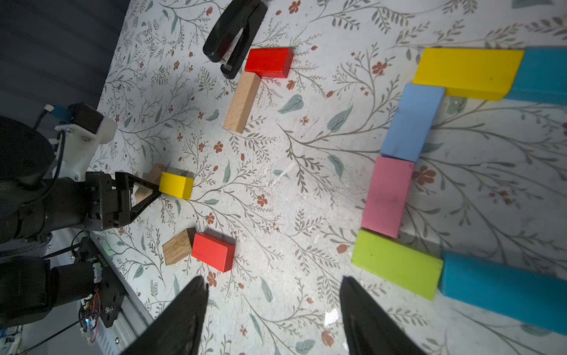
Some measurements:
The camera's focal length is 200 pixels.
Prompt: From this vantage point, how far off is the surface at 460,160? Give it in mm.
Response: I'd estimate 161mm.

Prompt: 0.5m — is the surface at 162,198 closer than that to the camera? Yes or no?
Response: yes

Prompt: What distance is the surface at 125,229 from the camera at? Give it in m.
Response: Its depth is about 0.377m.

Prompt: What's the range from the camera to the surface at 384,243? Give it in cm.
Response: It's about 16.6cm away.

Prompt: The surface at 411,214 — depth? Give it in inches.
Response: Around 6.8in.

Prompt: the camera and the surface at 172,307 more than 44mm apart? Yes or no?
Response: yes

